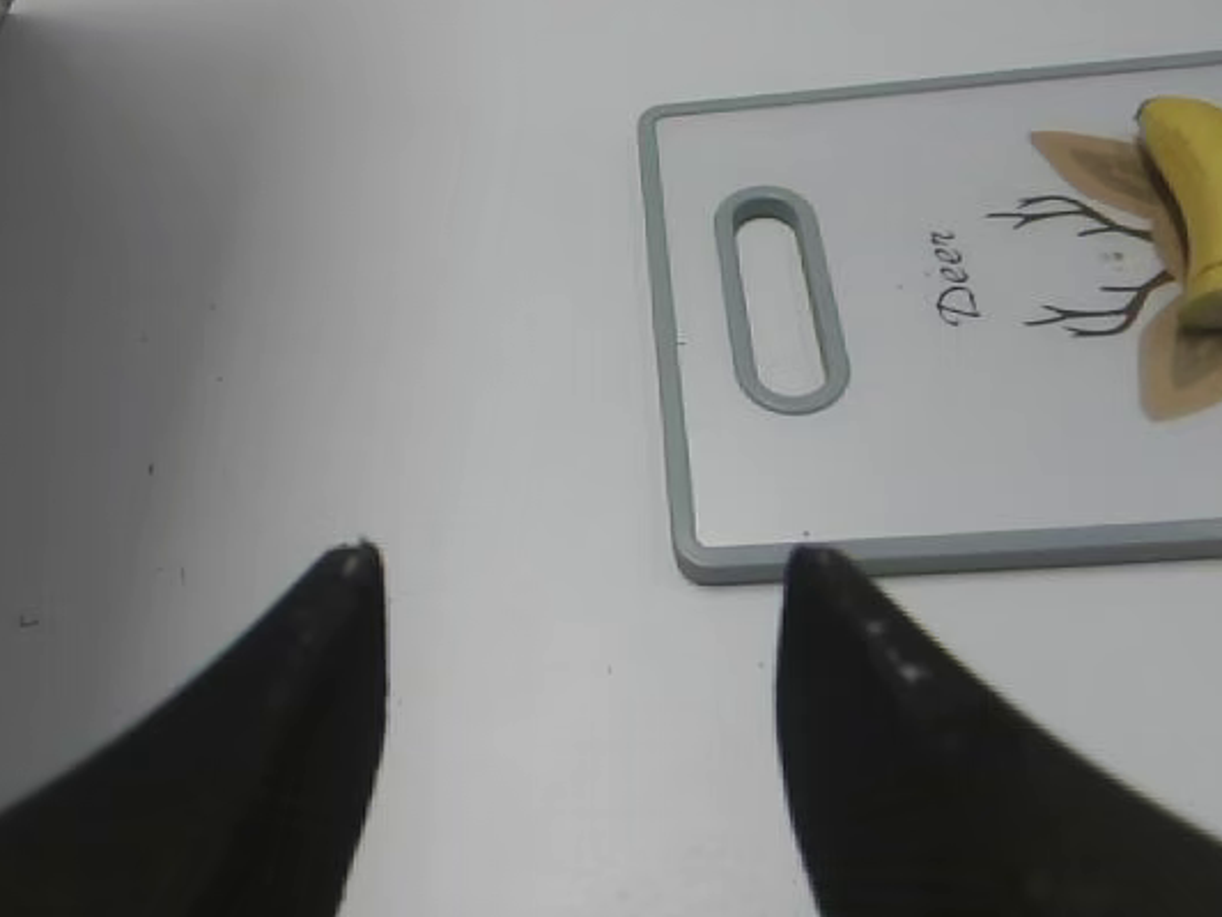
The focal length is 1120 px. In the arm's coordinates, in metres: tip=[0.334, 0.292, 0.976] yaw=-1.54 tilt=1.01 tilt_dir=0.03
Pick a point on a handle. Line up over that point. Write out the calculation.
Handle: at (766, 203)
Where the gripper would land: below the image
Offset right in the image ≈ 0.079 m
Offset up in the image ≈ 0.268 m
Image right, in the arm's axes = (cos(yaw), sin(yaw)) = (cos(-1.54), sin(-1.54)) = (0.031, -1.000)
Image up, in the arm's axes = (-sin(yaw), cos(yaw)) = (1.000, 0.031)
Move = offset right × image right + offset up × image up = 0.079 × (0.031, -1.000) + 0.268 × (1.000, 0.031) = (0.270, -0.071) m
Goal = tip + move = (0.334, 0.292) + (0.270, -0.071) = (0.604, 0.221) m
Length of the move = √(0.270² + (-0.071)²) = 0.279 m
Lined up already (within 0.02 m)? 0.279 ≥ 0.02, so no
